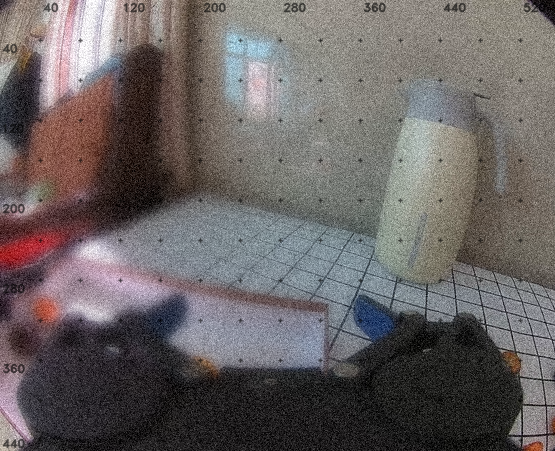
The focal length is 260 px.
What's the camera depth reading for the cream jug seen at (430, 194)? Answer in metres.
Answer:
0.266 meters.
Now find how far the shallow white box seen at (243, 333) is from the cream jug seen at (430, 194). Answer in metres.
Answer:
0.262 meters.
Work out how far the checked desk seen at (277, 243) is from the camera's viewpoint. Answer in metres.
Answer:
0.413 meters.
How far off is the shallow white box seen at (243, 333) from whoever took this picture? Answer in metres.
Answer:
0.235 meters.
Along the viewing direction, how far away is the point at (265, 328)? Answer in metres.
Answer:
0.235 meters.
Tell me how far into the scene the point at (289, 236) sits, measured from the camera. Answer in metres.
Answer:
0.430 meters.
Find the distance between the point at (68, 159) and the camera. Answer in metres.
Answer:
0.615 meters.
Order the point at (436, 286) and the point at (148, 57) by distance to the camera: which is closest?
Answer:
The point at (436, 286).
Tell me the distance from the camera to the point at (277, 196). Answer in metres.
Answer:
0.545 meters.
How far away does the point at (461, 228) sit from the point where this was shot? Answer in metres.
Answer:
0.277 meters.
